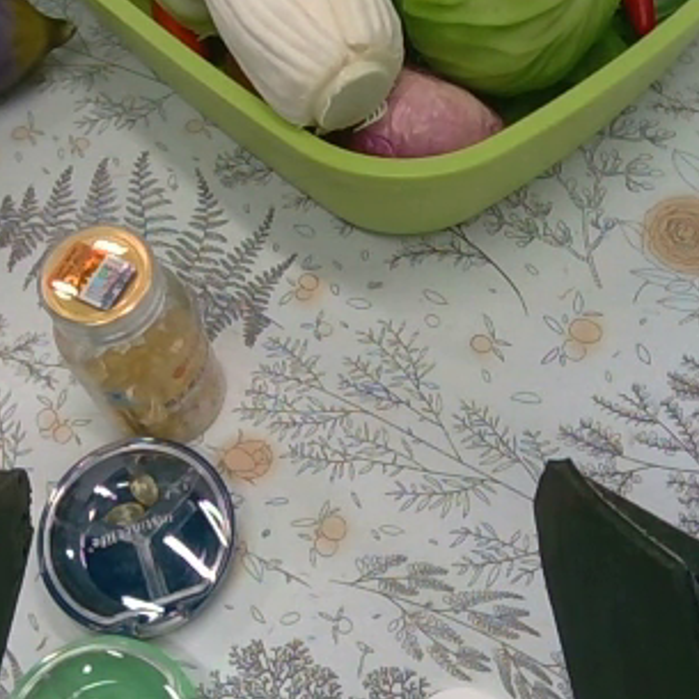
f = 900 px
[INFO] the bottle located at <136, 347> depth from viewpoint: 297 millimeters
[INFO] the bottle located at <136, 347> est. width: 48 millimeters
